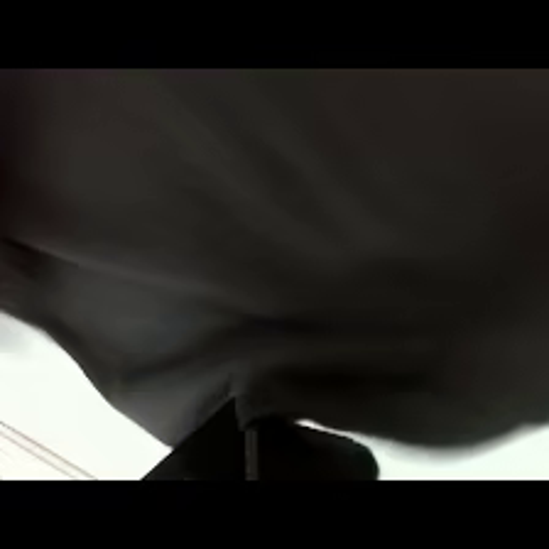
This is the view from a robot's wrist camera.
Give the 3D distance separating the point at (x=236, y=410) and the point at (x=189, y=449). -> 3.5 cm
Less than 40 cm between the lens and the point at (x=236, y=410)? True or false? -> true
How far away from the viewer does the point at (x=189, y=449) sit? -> 14.7 cm
